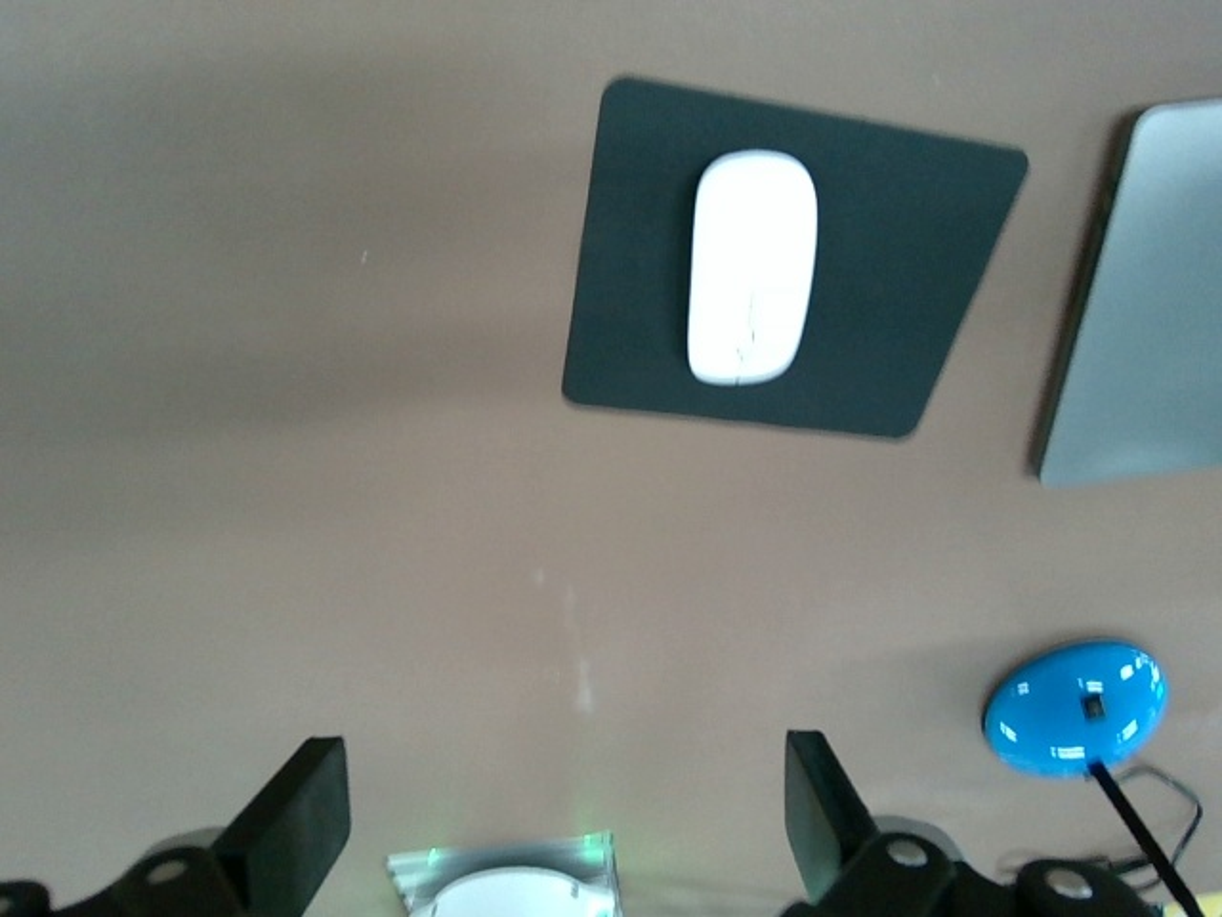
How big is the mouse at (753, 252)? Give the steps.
Real size ≈ 11.4 cm
Edge pixels: (747, 384), (758, 149)
Apparent size = √((758 − 747)² + (384 − 149)²) = 235 px
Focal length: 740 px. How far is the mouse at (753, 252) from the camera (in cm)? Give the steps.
Distance = focal length × real size ÷ apparent size = 740 × 11.4 ÷ 235 = 35.9 cm
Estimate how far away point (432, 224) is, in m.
0.343
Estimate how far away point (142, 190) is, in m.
0.324
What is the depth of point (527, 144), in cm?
32.8
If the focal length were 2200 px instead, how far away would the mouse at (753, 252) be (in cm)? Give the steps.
Distance = focal length × real size ÷ apparent size = 2200 × 11.4 ÷ 235 = 106.7 cm
